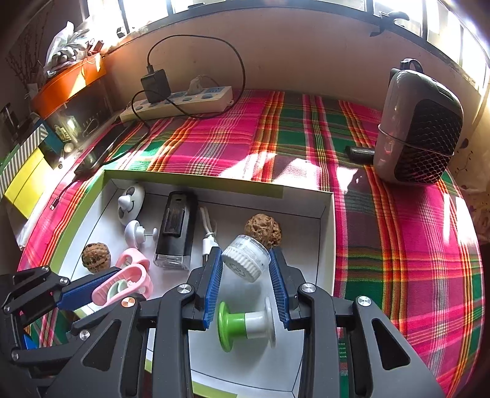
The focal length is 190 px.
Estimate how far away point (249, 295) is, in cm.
12.4
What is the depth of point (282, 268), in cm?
9.3
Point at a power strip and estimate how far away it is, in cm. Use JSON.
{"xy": [181, 103], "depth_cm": 29.1}
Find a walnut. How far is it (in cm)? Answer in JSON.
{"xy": [263, 230], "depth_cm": 12.7}
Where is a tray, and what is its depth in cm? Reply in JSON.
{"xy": [326, 245], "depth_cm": 12.0}
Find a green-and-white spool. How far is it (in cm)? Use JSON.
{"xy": [245, 324], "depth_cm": 9.0}
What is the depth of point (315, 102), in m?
0.30
